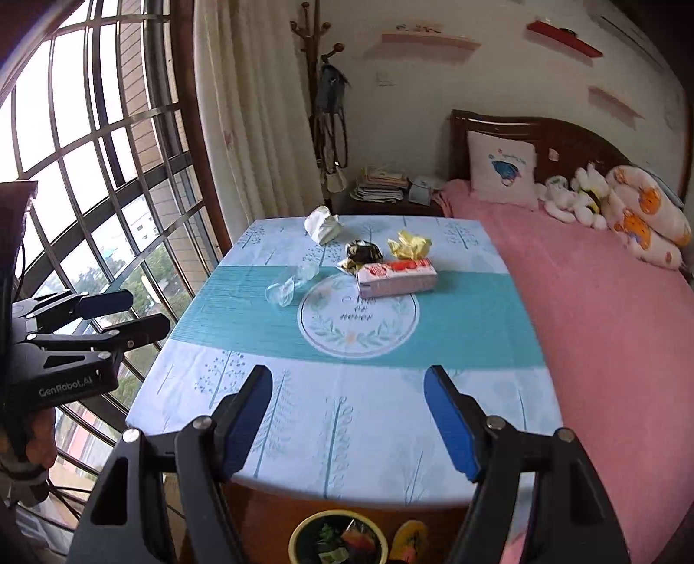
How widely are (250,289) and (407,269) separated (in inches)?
12.00

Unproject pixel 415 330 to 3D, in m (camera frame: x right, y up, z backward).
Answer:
(0.103, -0.050, -0.397)

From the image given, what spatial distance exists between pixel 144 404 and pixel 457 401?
0.46m

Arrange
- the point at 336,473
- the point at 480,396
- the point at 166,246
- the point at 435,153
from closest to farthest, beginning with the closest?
the point at 336,473, the point at 480,396, the point at 166,246, the point at 435,153

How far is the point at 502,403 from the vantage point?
287 mm

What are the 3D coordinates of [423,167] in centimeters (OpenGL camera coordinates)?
(43.5, 75.4, -135.1)

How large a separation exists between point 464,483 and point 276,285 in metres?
0.45

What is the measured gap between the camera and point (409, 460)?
256 mm

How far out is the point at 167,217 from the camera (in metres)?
0.67

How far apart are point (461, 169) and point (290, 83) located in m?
0.97

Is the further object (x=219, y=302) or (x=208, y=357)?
(x=219, y=302)

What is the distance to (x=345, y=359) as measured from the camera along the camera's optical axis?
37.1 centimetres

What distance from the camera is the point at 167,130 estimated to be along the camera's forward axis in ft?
1.94

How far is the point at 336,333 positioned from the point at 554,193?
1412 millimetres

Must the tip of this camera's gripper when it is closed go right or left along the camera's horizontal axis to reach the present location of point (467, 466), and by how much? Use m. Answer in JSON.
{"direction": "right", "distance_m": 0.037}

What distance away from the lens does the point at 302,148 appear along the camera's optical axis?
2.885 feet

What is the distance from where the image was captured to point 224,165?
665mm

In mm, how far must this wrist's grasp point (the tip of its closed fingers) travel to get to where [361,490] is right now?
202

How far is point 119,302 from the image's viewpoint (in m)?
0.16

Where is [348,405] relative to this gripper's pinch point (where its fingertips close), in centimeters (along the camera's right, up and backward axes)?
(-0.1, -9.9, -18.7)

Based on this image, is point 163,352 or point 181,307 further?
point 181,307

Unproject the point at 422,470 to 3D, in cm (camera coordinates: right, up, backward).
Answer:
(8.4, -19.2, -24.4)

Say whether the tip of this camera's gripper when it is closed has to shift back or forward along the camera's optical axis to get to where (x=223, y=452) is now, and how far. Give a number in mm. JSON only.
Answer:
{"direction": "back", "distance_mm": 66}

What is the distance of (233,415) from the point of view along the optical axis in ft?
0.26

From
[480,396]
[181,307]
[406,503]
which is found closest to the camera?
[406,503]

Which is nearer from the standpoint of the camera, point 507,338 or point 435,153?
point 507,338

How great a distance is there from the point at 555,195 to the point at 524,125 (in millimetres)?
416
